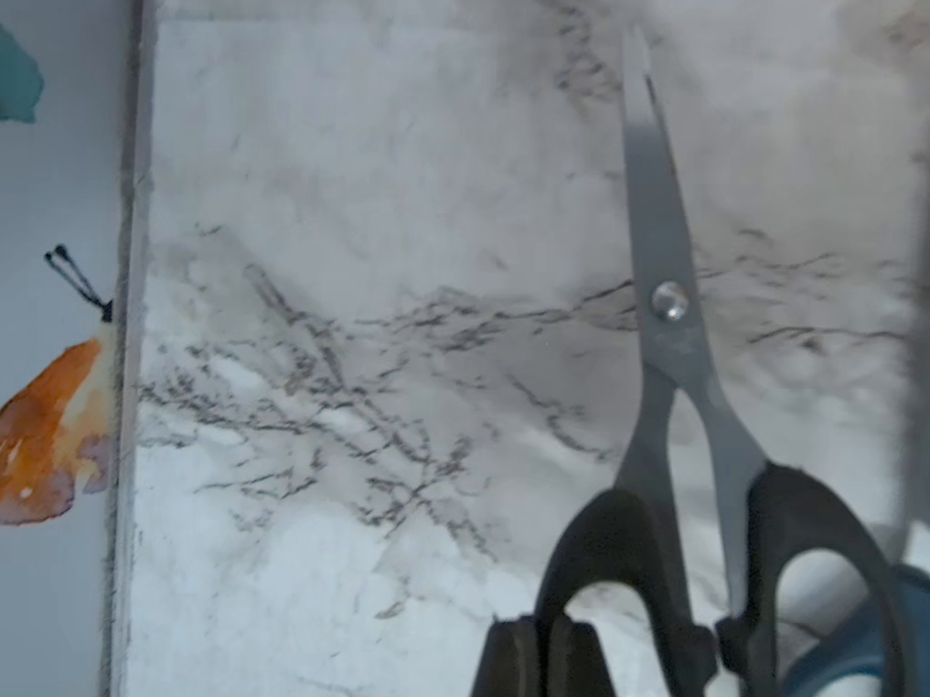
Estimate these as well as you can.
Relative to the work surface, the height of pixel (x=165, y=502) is 0.0 inches.
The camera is 5.5 inches above the work surface.
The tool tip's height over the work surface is 2.0 inches.
